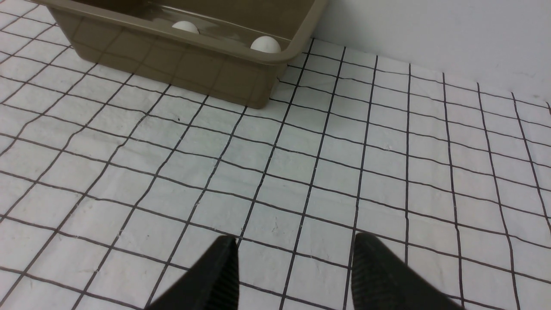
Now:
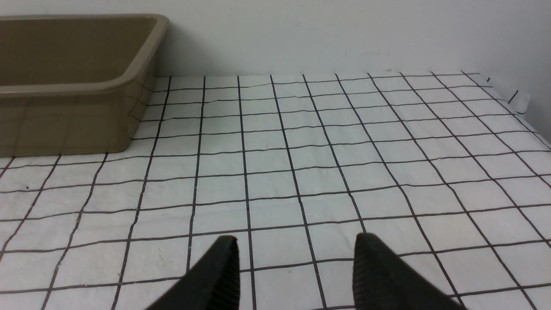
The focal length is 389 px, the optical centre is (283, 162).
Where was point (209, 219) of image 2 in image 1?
[321, 204]
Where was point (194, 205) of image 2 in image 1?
[311, 186]
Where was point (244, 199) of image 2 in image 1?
[355, 196]
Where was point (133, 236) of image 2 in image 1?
[258, 198]
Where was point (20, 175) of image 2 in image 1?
[174, 105]
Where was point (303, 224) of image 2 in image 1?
[404, 241]
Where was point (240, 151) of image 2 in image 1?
[361, 143]
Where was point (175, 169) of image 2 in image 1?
[301, 143]
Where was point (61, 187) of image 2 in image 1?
[205, 128]
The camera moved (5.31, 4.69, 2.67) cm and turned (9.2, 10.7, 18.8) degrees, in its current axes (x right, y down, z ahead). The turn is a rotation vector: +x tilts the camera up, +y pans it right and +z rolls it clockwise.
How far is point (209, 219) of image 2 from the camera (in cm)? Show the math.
In image 1: (321, 204)
Lens distortion: small
Corrected for the turn = (321, 204) rotated by (-9.2, -10.7, -18.8) degrees = (272, 265)
Disparity in x = 272 - 209 = 63 px
Pixels from centre = 272 - 283 = -11 px
Depth = (focal length · move right - pixels from centre · move ahead) / disparity = (389 · 5.31 - (-11) · 2.67) / 63 = (2065.59 - (-29.37)) / 63 = 2094.96 / 63 = 33.3 cm
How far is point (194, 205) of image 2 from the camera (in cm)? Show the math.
In image 1: (311, 186)
Lens distortion: small
Corrected for the turn = (311, 186) rotated by (-9.2, -10.7, -18.8) degrees = (256, 250)
Disparity in x = 256 - 194 = 62 px
Pixels from centre = 256 - 283 = -27 px
Depth = (focal length · move right - pixels from centre · move ahead) / disparity = (389 · 5.31 - (-27) · 2.67) / 62 = (2065.59 - (-72.09)) / 62 = 2137.68 / 62 = 34.5 cm
